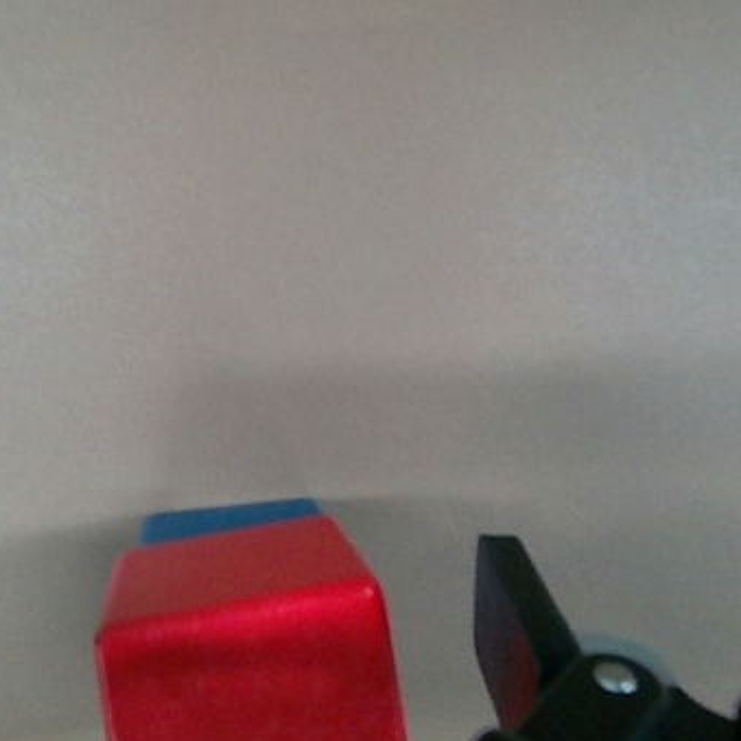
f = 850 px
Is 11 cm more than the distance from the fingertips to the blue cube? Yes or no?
yes
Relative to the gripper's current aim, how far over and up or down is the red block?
0.3 cm right, then 0.9 cm down
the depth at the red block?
14.4 cm
